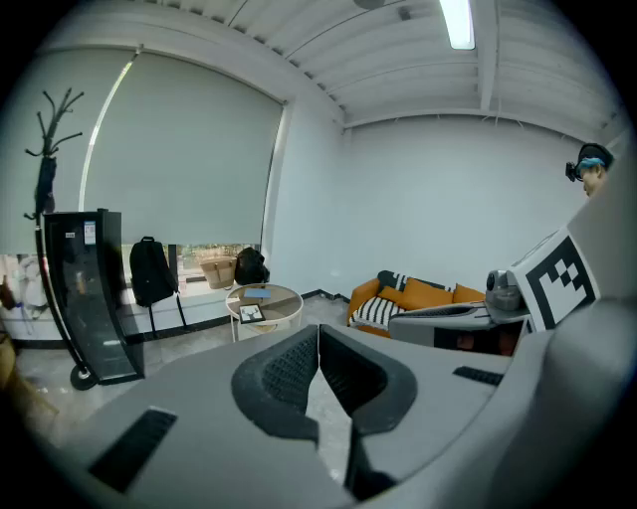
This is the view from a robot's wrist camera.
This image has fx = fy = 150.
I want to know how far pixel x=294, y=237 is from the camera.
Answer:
1869 mm or so.
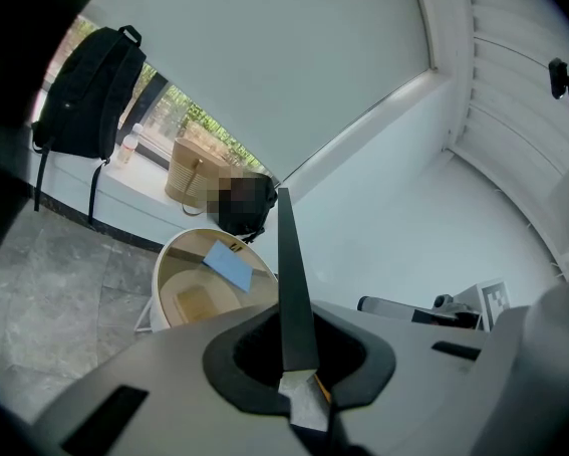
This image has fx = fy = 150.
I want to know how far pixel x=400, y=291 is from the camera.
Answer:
1299 mm or so.
